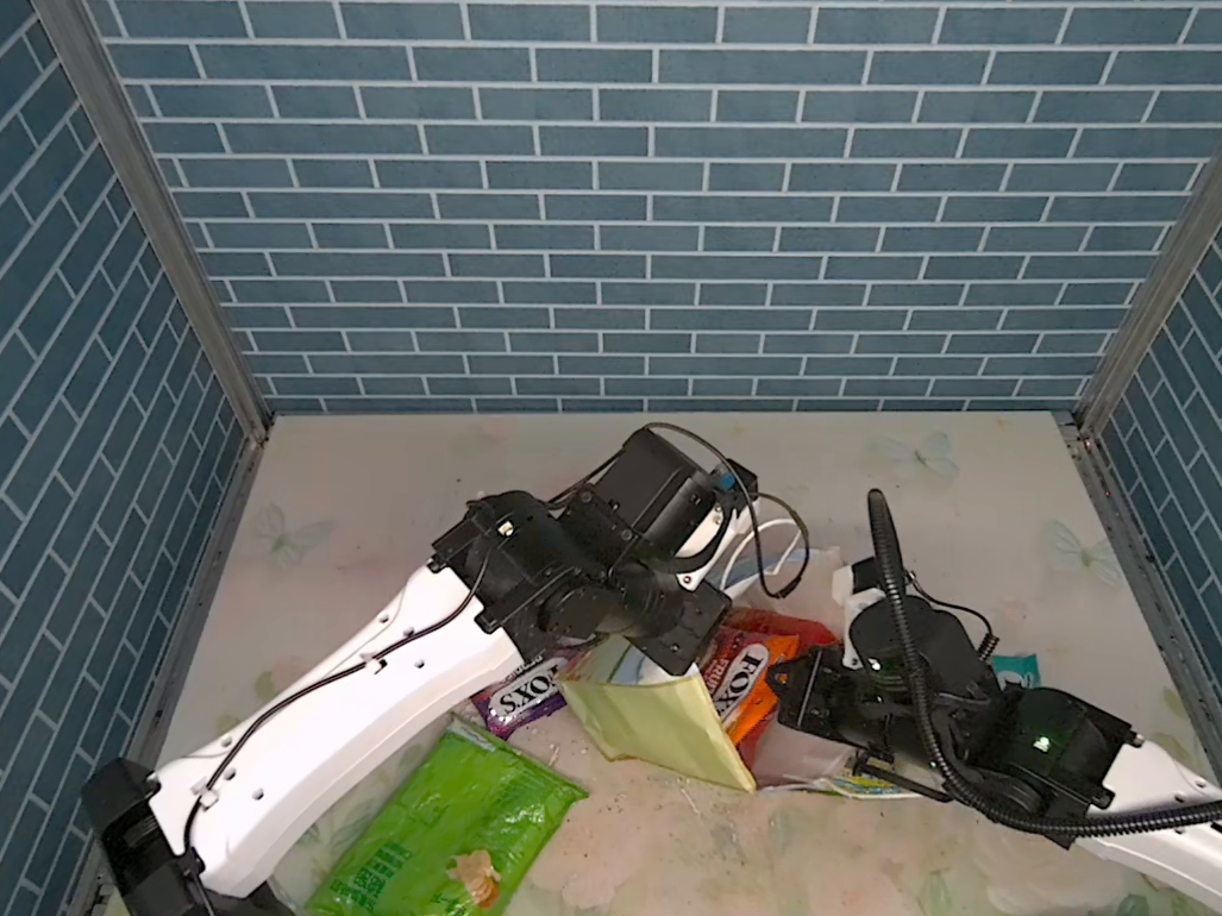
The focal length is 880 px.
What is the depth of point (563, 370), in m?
1.217
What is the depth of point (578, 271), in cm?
108.7
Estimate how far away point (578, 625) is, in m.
0.485
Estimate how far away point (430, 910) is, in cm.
77.2
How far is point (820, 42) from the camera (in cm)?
87.7
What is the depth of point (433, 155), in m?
0.972
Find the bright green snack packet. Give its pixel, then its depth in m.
(431, 870), 0.804 m
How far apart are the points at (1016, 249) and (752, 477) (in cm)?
65.5
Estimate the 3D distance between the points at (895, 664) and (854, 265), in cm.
66.2
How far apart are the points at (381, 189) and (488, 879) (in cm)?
74.4
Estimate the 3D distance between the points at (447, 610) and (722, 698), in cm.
38.4
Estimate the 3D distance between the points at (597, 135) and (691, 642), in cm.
61.0
